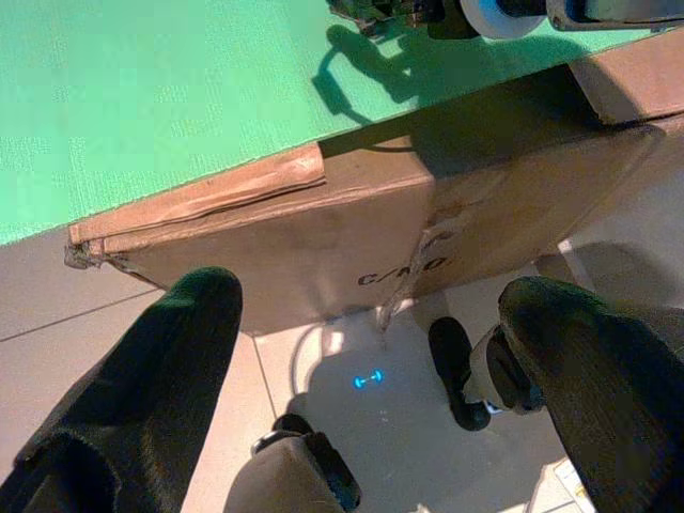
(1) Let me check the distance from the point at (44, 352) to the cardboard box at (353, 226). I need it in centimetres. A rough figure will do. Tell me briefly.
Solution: Approximately 64 cm.
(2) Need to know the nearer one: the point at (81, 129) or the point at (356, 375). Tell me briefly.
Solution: Closer: the point at (81, 129)
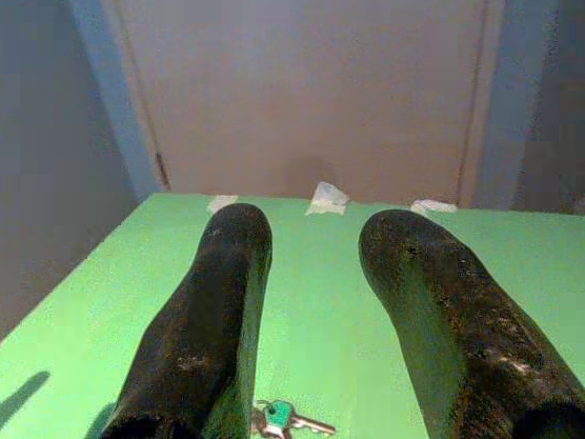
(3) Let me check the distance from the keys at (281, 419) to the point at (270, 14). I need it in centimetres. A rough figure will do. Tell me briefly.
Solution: Approximately 85 cm.
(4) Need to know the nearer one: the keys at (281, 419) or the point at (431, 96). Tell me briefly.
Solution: Closer: the keys at (281, 419)
